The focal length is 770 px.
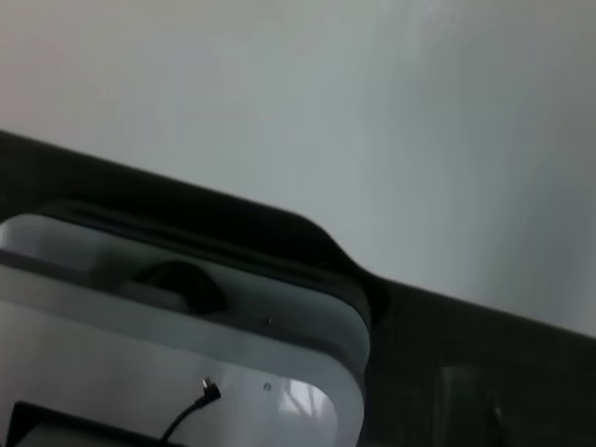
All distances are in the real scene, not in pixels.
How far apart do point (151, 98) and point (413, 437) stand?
956mm

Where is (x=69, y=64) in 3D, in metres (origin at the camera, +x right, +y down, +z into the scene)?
(-0.136, -0.095, 0.468)

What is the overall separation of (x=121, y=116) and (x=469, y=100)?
8.16 inches

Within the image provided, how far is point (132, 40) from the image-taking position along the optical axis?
46.0 centimetres

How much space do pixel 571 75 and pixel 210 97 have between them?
209 mm

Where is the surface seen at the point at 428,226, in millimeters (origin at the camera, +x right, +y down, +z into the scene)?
(79, 2, 462)

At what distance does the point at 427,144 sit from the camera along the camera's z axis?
0.451m

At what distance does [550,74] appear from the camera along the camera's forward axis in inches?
17.09

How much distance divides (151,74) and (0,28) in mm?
93

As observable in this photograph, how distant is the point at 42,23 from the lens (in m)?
0.464

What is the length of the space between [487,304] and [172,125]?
22.0 centimetres

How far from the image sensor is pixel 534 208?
0.452 m

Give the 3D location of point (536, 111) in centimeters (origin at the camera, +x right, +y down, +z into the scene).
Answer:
(13.7, -6.5, 43.9)

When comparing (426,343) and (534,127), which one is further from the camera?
(426,343)

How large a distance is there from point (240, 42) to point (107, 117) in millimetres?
94

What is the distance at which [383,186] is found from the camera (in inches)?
18.12

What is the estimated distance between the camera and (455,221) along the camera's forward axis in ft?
1.508

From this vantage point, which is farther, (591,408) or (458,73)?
(591,408)

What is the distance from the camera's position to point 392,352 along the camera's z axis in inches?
48.90

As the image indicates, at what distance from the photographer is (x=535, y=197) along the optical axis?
0.450 meters

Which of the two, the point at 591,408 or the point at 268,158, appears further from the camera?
the point at 591,408
